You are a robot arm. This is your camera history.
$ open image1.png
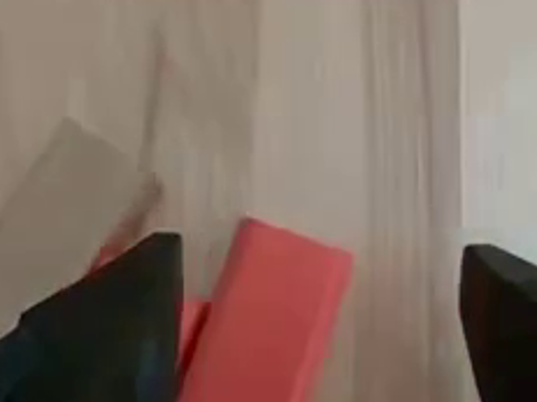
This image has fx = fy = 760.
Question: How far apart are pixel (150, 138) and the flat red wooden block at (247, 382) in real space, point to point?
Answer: 6.0 centimeters

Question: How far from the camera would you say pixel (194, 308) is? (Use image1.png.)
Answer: 16.1 centimeters

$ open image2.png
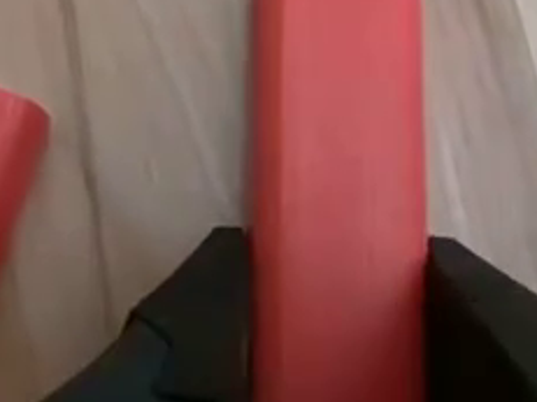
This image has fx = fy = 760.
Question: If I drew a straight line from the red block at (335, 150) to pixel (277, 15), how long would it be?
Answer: 1.9 centimeters

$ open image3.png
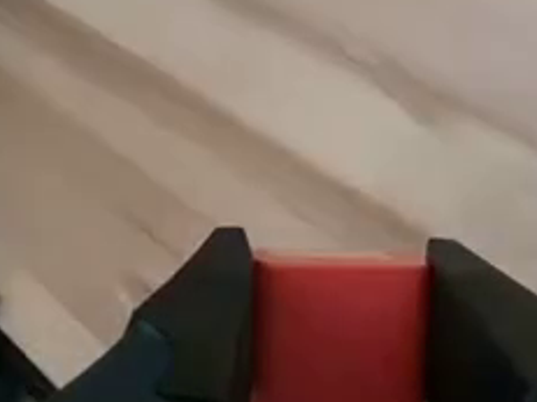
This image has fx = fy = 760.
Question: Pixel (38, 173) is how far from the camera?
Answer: 39.1 centimeters

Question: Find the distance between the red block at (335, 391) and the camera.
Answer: 10.3 centimeters

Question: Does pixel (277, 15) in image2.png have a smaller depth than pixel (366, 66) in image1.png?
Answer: yes

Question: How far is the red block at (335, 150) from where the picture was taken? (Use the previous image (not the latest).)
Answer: 9.2 centimeters

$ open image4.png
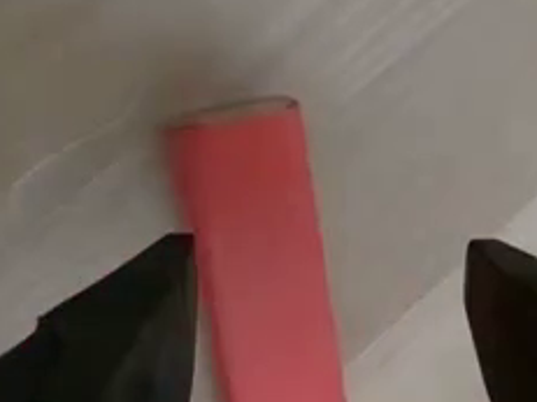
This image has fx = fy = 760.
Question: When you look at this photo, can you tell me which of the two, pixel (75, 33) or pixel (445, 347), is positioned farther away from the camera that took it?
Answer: pixel (445, 347)

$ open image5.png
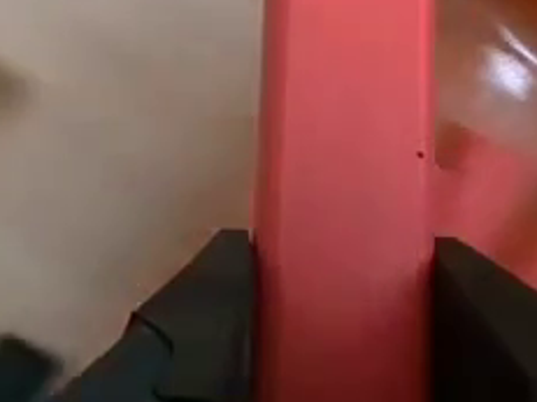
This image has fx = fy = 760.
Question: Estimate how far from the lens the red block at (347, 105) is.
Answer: 10.4 centimeters

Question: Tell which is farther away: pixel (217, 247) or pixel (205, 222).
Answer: pixel (205, 222)

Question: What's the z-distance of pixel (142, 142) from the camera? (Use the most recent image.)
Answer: 24.0 centimeters

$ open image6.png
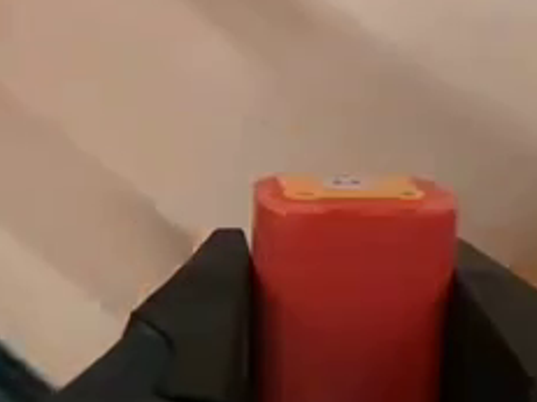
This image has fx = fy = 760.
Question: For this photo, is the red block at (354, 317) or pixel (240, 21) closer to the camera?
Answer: the red block at (354, 317)

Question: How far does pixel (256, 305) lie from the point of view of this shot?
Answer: 9.0 centimeters

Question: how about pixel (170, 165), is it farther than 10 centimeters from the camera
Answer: yes

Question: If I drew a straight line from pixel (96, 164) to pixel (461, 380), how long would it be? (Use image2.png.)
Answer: 5.7 centimeters

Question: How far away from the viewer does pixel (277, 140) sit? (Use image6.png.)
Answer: 24.8 centimeters

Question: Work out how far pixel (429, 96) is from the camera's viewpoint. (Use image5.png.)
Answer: 10.6 centimeters

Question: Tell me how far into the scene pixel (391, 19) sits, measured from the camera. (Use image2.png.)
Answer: 9.5 centimeters

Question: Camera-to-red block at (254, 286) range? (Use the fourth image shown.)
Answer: 14.1 centimeters

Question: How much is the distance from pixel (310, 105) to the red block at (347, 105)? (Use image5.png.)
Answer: 0.5 centimeters

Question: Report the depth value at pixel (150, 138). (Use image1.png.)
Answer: 17.7 centimeters

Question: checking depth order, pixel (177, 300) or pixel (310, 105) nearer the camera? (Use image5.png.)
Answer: pixel (177, 300)

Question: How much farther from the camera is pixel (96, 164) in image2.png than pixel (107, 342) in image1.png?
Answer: 3.6 centimeters

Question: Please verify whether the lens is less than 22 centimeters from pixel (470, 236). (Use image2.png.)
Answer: yes

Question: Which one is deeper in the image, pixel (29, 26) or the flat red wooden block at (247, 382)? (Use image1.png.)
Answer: pixel (29, 26)

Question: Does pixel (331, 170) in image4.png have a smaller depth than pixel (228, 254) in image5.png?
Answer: no

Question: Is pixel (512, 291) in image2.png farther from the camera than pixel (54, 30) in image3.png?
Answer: no

